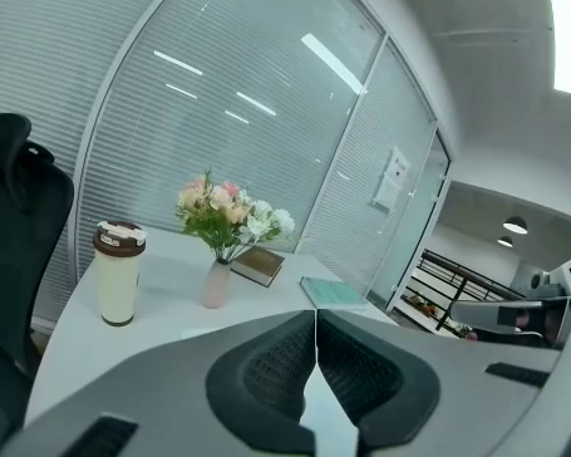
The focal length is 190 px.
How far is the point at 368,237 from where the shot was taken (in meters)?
1.506

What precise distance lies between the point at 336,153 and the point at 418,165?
1.162 metres

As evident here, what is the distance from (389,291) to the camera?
2.335 m

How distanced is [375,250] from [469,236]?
3.584 metres

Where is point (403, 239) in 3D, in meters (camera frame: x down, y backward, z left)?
(0.142, -1.994, -1.392)

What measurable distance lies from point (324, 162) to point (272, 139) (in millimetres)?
338

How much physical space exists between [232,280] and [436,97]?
7.883 ft

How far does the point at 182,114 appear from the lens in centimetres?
64.8

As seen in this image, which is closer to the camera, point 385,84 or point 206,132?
point 206,132

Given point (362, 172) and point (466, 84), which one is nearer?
point (362, 172)

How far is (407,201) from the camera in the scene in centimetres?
165.7

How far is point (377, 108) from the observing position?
1067 mm

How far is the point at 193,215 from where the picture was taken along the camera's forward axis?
37.9 cm

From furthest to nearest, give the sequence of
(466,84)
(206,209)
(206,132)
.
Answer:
(466,84) → (206,132) → (206,209)

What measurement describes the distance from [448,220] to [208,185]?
5031 millimetres

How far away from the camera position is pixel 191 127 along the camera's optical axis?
684 millimetres

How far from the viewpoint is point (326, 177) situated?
106.4cm

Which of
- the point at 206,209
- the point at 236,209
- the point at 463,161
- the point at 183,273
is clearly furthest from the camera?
the point at 463,161

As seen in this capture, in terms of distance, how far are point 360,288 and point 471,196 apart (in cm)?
369.5

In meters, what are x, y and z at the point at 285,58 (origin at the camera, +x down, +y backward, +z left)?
(-0.801, -0.713, 0.027)

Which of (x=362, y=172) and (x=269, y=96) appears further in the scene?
(x=362, y=172)

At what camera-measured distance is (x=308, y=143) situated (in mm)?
943

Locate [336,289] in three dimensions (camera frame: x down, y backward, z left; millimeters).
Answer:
(261, -767, -212)
